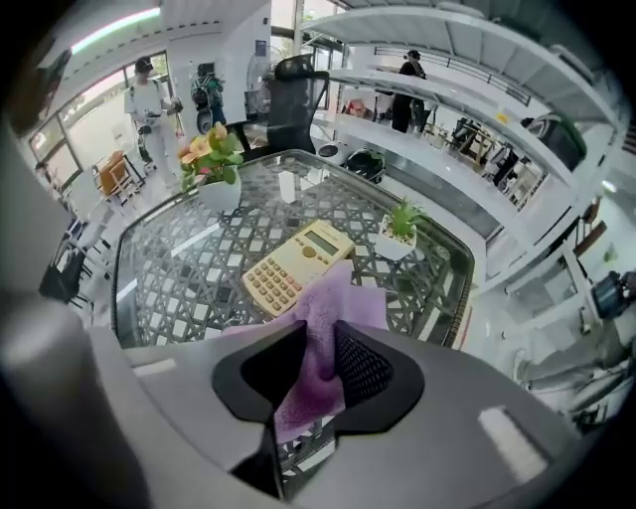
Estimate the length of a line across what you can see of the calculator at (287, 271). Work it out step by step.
True span ≈ 15.0 cm
Edge pixels: (254, 302), (335, 229)
Span in the image = sqrt((335 - 254)^2 + (302 - 229)^2) = 109 px
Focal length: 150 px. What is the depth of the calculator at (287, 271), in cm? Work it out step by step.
Distance from the camera = focal length * true span / span in the image = 150 * 15.0 / 109 = 20.6 cm
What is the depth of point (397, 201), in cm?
32.2
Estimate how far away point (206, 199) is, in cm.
23.1
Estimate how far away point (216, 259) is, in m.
0.218
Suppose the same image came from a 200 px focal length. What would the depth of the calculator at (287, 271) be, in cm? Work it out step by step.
Distance from the camera = focal length * true span / span in the image = 200 * 15.0 / 109 = 27.5 cm
